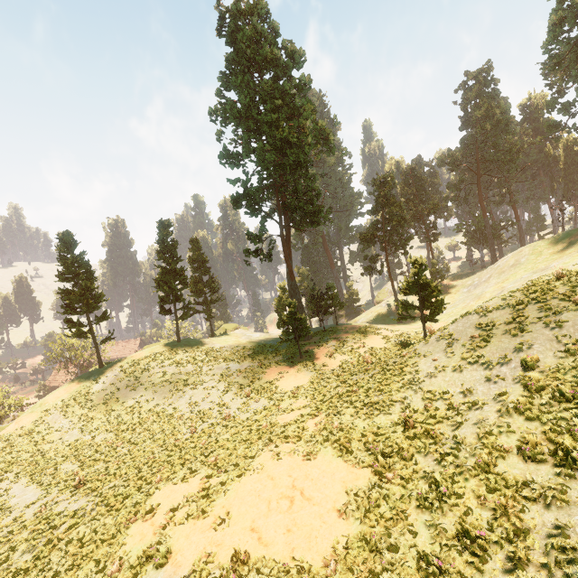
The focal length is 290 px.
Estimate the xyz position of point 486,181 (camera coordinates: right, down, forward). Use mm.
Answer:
(43743, -23723, 64062)

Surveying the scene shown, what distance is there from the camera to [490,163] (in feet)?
188

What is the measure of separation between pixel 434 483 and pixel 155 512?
11281mm

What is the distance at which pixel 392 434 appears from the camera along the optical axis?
40.9 ft

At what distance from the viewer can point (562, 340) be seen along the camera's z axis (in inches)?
437

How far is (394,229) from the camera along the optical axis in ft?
155

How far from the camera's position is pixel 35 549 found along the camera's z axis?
1229cm

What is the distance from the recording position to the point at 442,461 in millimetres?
9891

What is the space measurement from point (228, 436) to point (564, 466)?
16.4 meters

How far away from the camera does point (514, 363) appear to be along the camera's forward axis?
38.5 ft

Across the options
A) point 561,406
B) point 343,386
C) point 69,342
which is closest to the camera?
point 561,406

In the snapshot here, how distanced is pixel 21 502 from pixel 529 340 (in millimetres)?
29141

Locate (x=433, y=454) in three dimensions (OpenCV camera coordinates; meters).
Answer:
(5.18, 5.93, 10.34)

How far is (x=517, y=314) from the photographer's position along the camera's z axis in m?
14.3

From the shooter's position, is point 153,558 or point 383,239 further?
point 383,239

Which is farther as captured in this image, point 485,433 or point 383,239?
point 383,239

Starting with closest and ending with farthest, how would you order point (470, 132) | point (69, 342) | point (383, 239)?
point (383, 239) < point (69, 342) < point (470, 132)

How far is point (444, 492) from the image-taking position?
28.4 ft

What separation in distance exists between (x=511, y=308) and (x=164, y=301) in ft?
117

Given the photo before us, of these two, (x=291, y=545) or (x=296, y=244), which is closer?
(x=291, y=545)

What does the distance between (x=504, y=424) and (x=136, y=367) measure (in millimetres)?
34292

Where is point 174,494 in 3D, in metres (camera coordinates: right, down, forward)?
(-5.23, 9.41, 13.23)

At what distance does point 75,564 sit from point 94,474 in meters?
9.02
